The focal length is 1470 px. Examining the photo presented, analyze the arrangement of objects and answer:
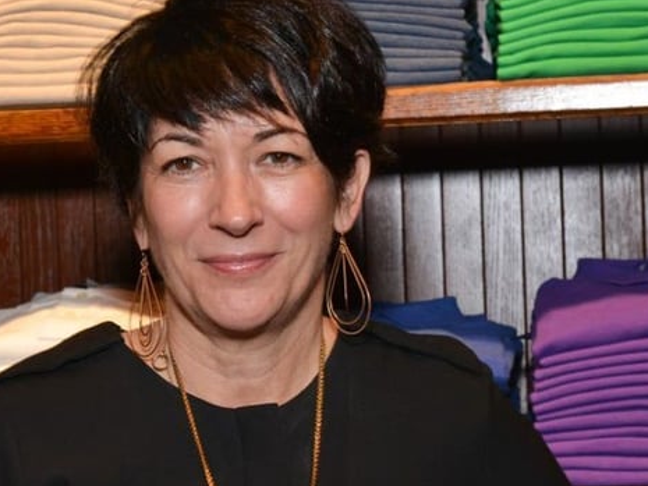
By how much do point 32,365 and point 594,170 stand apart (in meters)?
0.93

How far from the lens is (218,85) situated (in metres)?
1.28

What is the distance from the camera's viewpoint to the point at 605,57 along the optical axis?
161 cm

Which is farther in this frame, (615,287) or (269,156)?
(615,287)

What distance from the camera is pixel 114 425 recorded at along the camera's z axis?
136 centimetres

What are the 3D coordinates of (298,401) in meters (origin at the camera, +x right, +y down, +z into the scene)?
(-0.02, 0.15, 1.42)

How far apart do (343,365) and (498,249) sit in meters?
0.64

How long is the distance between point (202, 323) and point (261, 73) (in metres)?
0.24

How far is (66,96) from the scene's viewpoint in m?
1.67

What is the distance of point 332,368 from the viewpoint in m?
1.45

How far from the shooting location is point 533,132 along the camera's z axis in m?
2.04

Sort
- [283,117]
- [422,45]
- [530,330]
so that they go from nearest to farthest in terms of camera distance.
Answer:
[283,117] < [422,45] < [530,330]

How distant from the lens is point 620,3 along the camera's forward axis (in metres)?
1.61

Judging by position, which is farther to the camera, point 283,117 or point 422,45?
point 422,45

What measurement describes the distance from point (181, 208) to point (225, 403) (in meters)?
0.21

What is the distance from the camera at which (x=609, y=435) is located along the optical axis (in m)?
1.66

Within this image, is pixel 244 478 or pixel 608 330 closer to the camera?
pixel 244 478

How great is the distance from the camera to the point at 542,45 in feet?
5.30

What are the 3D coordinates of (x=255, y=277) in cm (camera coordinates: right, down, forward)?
(-6, 3, 131)

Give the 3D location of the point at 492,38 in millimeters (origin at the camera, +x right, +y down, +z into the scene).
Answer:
(200, -244, 1755)

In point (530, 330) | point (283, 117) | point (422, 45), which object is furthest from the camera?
point (530, 330)

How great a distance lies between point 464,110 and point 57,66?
469mm

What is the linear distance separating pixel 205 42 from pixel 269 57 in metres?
0.06
